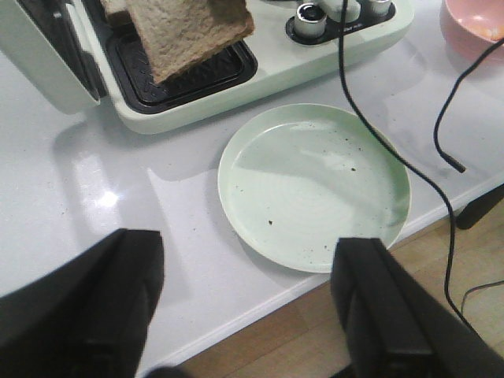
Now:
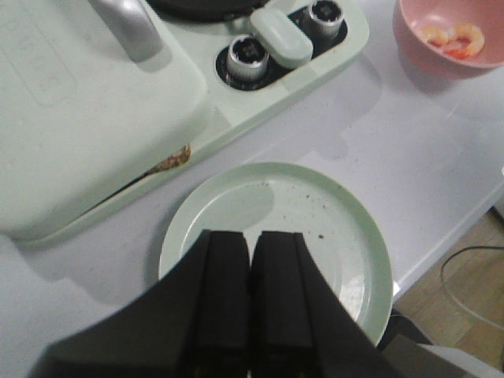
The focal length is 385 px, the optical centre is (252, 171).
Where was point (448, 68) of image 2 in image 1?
[486, 52]
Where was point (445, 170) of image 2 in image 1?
[477, 138]
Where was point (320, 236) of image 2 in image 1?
[353, 169]
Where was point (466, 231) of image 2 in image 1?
[492, 189]
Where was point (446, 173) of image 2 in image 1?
[478, 141]
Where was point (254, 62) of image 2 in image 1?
[314, 20]
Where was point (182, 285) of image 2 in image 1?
on the gripper
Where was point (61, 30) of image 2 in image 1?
out of view
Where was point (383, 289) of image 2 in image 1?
[400, 216]
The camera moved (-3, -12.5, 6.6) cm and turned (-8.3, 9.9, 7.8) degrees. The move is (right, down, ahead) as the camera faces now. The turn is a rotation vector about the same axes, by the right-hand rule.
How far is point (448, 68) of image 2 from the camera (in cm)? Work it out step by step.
Match in image 1: (486, 52)
Lens distortion: small
With the camera's turn undone = (486, 52) rotated by (8.3, -9.9, -7.8) degrees = (393, -26)
Disparity in y = -26 − 68 = -94 px
Pixels from centre = -26 − 171 = -197 px
Depth = (focal length × move down − pixels from centre × move ahead) / disparity = (385 × (-12.5) − (-197) × 6.6) / (-94) = (-4812.5 − (-1300.2)) / (-94) = -3512.3 / (-94) = 37.4 cm
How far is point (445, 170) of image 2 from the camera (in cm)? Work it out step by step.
Match in image 1: (477, 138)
Lens distortion: small
With the camera's turn undone = (477, 138) rotated by (8.3, -9.9, -7.8) degrees = (390, 61)
Disparity in y = 61 − 170 = -109 px
Pixels from centre = 61 − 171 = -110 px
Depth = (focal length × move down − pixels from centre × move ahead) / disparity = (385 × (-12.5) − (-110) × 6.6) / (-109) = (-4812.5 − (-726)) / (-109) = -4086.5 / (-109) = 37.5 cm
